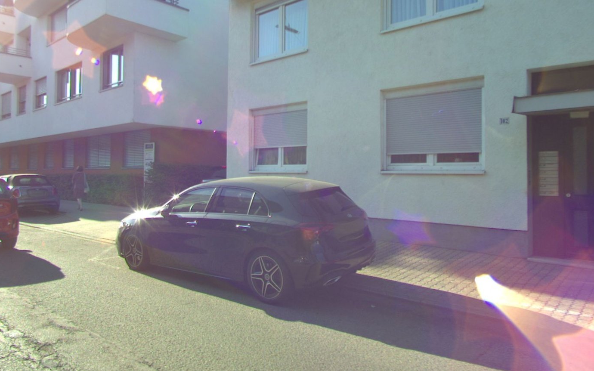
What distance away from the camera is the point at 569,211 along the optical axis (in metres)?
6.97

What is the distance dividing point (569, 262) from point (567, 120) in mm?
2172

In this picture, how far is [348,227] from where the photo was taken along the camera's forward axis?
535 centimetres

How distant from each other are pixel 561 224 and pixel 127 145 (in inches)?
640

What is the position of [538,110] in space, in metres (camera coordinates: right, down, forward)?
(3.41, -1.04, 6.25)

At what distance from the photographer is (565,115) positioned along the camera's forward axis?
6.06 m

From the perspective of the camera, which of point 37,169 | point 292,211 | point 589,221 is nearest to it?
point 292,211

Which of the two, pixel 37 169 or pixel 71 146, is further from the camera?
pixel 37 169

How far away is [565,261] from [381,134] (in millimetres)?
3668

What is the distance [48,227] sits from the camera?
13933 millimetres

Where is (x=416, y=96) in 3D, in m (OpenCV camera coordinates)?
(2.26, -1.65, 8.23)

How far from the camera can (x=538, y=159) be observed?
7.18 metres

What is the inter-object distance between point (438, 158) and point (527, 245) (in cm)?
198

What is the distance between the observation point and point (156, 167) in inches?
648

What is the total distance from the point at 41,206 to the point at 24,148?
11.2m

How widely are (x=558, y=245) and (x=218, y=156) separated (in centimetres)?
1397

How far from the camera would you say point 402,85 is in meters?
8.33

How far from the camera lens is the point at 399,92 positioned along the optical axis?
8.35 meters

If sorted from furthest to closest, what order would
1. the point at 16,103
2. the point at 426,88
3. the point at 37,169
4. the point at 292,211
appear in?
the point at 37,169 → the point at 16,103 → the point at 426,88 → the point at 292,211

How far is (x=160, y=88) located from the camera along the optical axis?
1559cm

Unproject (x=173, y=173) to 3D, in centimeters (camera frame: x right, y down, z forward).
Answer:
(-474, -44, 1618)

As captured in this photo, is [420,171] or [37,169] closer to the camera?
[420,171]
